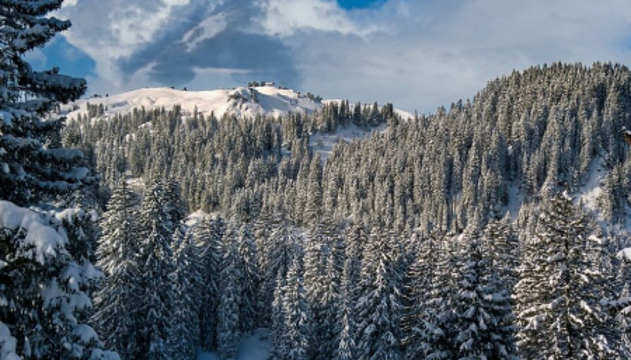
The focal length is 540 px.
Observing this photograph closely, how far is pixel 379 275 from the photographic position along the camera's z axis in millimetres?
37442

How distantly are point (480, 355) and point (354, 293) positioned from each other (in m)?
32.3

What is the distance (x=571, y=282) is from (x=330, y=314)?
120 feet

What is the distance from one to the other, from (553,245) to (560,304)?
8.78 feet

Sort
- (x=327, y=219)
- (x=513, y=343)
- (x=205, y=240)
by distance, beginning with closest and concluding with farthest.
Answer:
(x=513, y=343) < (x=205, y=240) < (x=327, y=219)

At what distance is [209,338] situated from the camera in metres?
61.7

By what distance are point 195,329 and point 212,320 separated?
5522mm

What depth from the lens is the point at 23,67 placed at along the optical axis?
1387 cm

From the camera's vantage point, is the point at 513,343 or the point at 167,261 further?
the point at 167,261

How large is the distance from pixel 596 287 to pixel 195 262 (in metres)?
42.0

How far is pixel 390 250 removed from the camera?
3970cm

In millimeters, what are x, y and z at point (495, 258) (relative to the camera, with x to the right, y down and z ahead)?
(14898, 6497, 43722)

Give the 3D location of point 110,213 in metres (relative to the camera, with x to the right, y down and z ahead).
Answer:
(-17.04, 2.85, 45.63)

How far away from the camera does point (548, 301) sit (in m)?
23.2

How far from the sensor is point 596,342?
2136 centimetres

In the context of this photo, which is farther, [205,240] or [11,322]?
[205,240]

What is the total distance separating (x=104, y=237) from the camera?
44.9 m

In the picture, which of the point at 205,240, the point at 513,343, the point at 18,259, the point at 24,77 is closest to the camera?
the point at 18,259

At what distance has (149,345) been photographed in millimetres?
40811

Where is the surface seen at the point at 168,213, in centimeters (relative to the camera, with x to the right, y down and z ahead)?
(-1283, 300, 4797)

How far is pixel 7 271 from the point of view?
382 inches

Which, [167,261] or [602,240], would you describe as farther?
[167,261]

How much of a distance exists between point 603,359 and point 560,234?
5.46 metres
